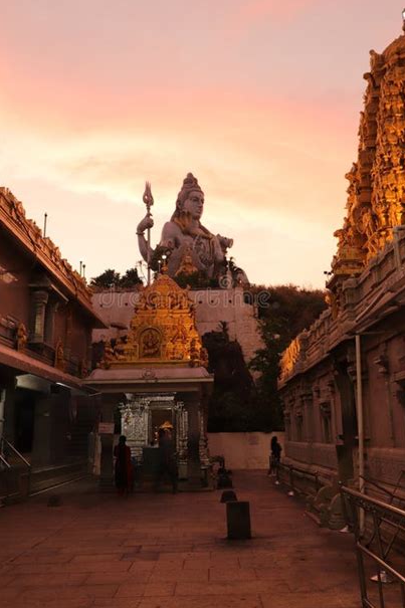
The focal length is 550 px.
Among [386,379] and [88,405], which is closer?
[386,379]

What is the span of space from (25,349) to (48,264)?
11.8 ft

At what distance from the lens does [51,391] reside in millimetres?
22149

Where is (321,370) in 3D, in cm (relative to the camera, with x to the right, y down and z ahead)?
(354, 198, 1663)

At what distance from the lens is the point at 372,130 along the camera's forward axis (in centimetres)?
2206

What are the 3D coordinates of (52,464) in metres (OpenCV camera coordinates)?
(-5.84, 6.26, 21.50)

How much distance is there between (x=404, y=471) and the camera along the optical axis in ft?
29.8

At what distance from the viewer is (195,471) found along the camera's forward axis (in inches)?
717

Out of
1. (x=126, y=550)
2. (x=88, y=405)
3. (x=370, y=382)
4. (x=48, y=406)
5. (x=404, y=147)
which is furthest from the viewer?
(x=88, y=405)

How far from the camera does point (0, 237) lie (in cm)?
1795

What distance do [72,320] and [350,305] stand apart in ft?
58.7

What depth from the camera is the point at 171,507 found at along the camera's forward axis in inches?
577

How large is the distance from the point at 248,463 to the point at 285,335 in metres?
11.7

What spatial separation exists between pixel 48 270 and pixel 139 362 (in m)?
5.73

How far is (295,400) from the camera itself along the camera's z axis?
22543mm

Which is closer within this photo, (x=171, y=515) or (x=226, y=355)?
(x=171, y=515)

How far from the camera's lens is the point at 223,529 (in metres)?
11.3

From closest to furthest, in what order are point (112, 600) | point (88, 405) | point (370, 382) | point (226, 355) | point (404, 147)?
point (112, 600) → point (370, 382) → point (404, 147) → point (88, 405) → point (226, 355)

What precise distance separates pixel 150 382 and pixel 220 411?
18.7 m

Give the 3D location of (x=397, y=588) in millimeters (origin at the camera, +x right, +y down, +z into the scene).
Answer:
(2350, 3431, 6800)

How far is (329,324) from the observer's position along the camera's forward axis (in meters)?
16.1

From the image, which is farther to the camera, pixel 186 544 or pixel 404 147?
pixel 404 147

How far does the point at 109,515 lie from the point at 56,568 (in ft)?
17.6
